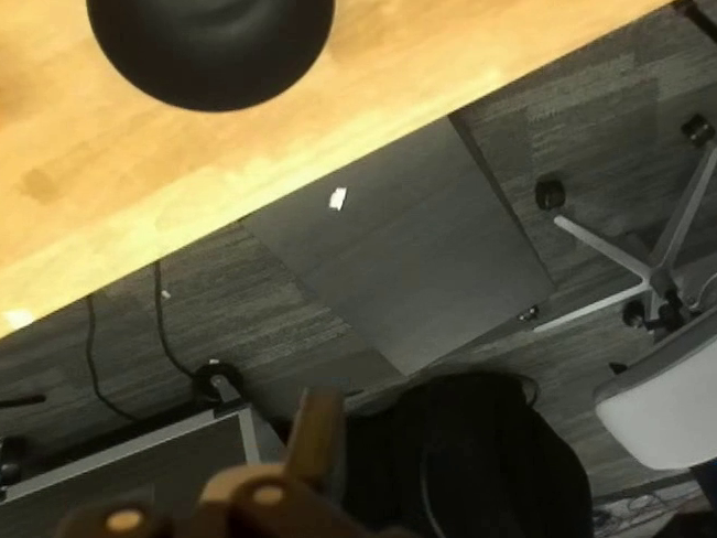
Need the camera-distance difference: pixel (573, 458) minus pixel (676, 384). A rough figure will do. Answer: 0.6 m
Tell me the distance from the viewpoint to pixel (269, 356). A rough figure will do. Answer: 2.1 m
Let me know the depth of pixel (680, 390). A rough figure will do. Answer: 1.6 m
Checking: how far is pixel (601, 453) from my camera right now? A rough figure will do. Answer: 2.8 m
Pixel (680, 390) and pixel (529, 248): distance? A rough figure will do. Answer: 0.6 m
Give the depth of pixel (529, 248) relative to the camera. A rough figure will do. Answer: 1.3 m
